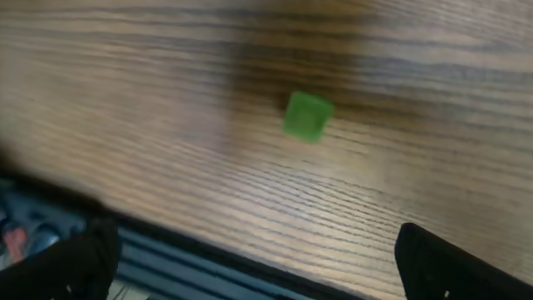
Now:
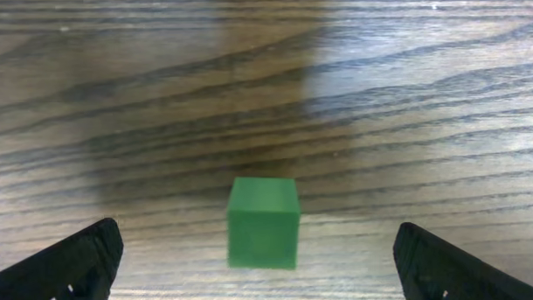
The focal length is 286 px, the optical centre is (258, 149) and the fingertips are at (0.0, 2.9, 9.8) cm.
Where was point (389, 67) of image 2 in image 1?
[406, 47]
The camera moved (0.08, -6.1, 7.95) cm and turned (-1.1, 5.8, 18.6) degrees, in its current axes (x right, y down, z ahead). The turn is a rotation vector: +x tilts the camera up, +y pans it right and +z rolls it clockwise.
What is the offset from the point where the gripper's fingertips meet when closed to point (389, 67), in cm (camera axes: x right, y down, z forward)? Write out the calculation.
Match in image 1: (406, 47)
Lens distortion: small
With the camera's turn undone = (406, 47) rotated by (1.1, -5.8, -18.6) degrees = (333, 9)
Parallax in y = 9 - 67 = -58 px
Pixels from centre = 9 - 149 = -140 px
Depth = (focal length * move down - pixels from centre * move ahead) / parallax = (286 * (-6.1) - (-140) * 7.95) / (-58) = (-1744.6 - (-1113)) / (-58) = -631.6 / (-58) = 10.9 cm
Right of the camera = (x - centre x) * depth / focal length = (389 - 258) * 10.9 / 286 = 5.0 cm
Down from the camera = (y - centre y) * depth / focal length = (67 - 149) * 10.9 / 286 = -3.1 cm
Offset = (right, down, depth) - fingertips = (5.0, -3.1, 10.9) - (0.0, 2.9, 9.8) = (5.0, -6.0, 1.1) cm
If I closed now, would that point be between the fingertips? no
